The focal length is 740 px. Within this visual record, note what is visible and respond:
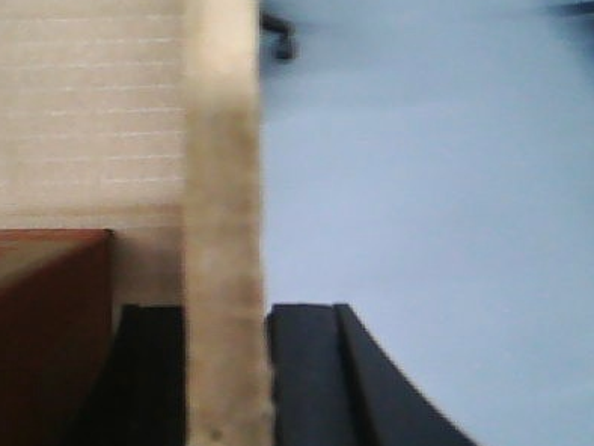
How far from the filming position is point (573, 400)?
3.605 ft

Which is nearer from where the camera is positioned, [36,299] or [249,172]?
[249,172]

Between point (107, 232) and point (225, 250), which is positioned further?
point (107, 232)

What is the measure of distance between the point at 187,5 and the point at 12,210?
199 mm

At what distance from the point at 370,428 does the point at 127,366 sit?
0.033 meters

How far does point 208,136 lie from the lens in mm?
71

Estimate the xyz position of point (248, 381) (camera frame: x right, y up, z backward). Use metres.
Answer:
(-0.005, -0.015, -0.072)

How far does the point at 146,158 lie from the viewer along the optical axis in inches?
10.02

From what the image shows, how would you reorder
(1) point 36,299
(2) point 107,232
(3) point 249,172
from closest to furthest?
(3) point 249,172 → (1) point 36,299 → (2) point 107,232

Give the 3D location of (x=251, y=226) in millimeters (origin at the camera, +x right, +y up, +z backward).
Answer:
(-4, 0, -70)

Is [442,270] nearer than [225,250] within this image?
No

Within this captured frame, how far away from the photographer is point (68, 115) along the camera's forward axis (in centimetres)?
25.3

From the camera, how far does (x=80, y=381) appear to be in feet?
0.643

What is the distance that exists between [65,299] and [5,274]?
0.031 m

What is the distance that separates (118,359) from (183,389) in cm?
1.2

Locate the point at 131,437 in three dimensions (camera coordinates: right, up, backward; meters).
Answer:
(-0.018, -0.023, -0.081)

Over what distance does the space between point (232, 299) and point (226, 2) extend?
2.9 centimetres

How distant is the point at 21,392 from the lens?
155 mm

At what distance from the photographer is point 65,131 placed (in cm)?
25.3

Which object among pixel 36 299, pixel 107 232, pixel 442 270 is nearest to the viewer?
pixel 36 299

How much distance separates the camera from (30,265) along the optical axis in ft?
0.530

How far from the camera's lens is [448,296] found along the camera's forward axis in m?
1.112

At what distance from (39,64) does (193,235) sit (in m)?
0.206
